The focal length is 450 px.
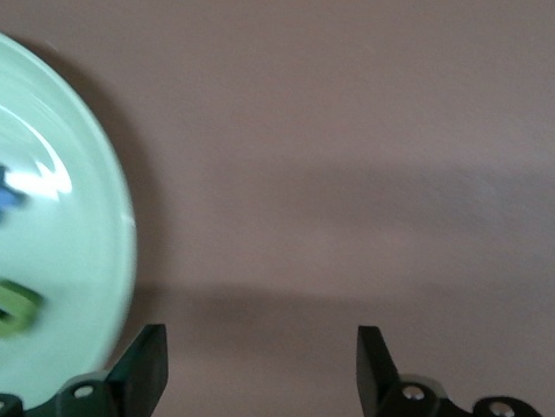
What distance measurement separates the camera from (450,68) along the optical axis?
0.222 m

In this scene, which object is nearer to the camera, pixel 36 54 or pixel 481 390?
pixel 36 54

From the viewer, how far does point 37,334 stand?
8.54 inches

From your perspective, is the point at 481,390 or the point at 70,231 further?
the point at 481,390

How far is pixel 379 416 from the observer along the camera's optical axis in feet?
0.332

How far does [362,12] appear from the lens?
0.717 ft

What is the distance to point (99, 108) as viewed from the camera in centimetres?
21.6

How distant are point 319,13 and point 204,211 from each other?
113mm

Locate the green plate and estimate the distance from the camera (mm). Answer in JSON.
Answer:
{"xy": [18, 91], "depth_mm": 203}

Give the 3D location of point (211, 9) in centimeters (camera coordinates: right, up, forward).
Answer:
(-3.2, 9.7, 21.6)

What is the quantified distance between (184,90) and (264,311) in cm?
11.5

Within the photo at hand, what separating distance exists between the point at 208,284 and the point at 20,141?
0.111 metres

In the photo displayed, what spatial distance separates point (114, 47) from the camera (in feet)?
0.705

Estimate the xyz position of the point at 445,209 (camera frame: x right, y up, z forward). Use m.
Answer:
(0.085, 0.000, 0.227)

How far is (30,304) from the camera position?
0.699ft

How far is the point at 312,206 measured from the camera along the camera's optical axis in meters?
0.224

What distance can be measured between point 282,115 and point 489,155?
108 millimetres
